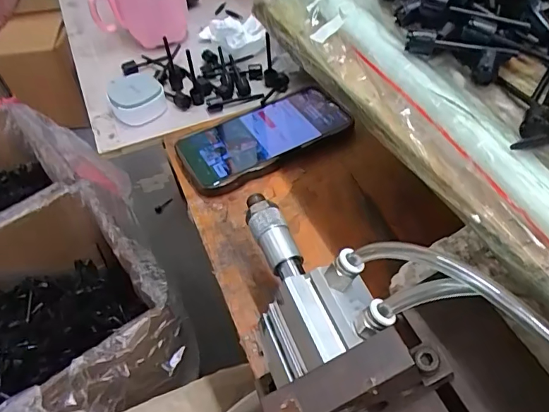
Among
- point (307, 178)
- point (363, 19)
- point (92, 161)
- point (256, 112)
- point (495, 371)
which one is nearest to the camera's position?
point (495, 371)

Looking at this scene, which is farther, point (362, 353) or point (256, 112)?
point (256, 112)

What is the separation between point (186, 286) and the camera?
1.269 meters

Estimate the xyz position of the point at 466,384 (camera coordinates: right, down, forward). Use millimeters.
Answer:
(104, 97, 250)

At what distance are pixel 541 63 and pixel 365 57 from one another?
0.347ft

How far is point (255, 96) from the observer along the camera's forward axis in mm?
497

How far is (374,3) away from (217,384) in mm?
455

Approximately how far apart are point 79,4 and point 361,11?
1.543 feet

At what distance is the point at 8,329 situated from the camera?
757 millimetres

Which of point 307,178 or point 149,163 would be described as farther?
point 149,163

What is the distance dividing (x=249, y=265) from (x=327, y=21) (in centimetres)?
19.2

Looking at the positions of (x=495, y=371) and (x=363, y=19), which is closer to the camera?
(x=495, y=371)

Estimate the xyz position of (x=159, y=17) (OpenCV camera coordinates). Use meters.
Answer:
(-0.150, -0.246, 0.601)

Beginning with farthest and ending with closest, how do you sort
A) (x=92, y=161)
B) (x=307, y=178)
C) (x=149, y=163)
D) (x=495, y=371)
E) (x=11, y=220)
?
(x=149, y=163) → (x=92, y=161) → (x=11, y=220) → (x=307, y=178) → (x=495, y=371)

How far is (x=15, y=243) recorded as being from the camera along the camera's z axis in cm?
77.7

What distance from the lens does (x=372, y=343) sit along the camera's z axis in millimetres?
210

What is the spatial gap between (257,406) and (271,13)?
0.359 metres

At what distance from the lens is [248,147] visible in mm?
431

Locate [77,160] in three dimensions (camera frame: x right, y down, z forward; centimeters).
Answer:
(-44.2, -10.2, 103.6)

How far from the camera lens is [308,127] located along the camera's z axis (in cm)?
45.2

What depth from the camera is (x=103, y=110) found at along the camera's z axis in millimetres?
497

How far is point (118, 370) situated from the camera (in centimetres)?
60.1

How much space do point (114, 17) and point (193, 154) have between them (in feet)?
0.848
